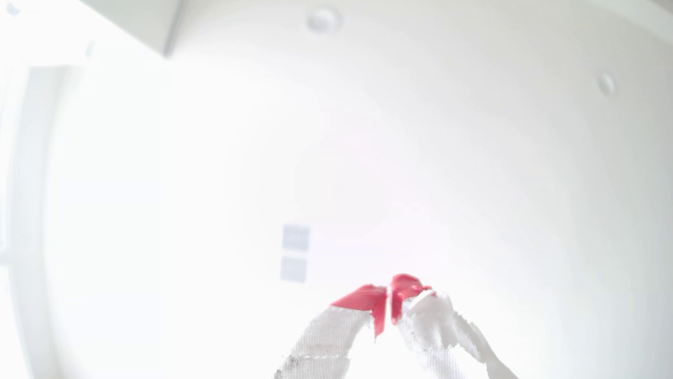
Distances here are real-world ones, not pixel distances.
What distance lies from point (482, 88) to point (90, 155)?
0.65 meters

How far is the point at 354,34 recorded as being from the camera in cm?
60.8

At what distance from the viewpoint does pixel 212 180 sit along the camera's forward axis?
614 mm

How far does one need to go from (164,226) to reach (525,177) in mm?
562

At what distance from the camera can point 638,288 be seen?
2.113ft

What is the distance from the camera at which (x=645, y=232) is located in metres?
0.64

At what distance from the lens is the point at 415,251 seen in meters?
0.62

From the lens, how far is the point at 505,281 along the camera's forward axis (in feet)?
2.07

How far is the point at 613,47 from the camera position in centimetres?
62.1

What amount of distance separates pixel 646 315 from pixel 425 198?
0.55 m

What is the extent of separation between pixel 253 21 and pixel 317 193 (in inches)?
11.32

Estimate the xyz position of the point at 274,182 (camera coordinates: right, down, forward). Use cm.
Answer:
(-11.4, -2.3, 61.6)

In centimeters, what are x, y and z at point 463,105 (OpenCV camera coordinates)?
(16.2, -13.7, 61.5)

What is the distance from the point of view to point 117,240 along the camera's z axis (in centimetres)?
61.4

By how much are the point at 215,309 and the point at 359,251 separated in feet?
0.79

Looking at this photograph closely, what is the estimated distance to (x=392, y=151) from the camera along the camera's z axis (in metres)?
0.61

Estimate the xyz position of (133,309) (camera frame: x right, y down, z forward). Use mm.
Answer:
(-371, 188, 621)

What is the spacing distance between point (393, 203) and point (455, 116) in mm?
157
